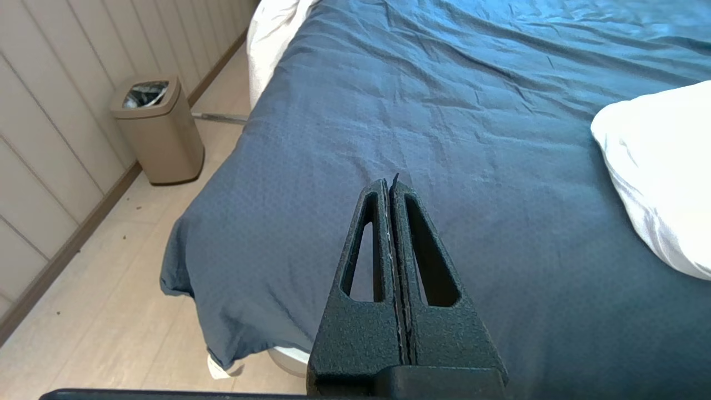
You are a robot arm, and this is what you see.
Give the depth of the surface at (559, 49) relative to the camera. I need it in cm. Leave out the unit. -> 61.6
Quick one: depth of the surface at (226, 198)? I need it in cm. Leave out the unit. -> 35.9
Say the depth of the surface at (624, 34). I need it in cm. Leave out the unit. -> 65.8
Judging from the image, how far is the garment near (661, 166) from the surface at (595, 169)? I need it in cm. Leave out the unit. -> 5.6
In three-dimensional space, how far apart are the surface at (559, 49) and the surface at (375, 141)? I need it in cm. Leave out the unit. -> 42.7
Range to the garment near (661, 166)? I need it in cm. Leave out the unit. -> 35.7
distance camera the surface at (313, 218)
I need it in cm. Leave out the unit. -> 34.9
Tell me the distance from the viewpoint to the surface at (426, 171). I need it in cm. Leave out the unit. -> 39.7
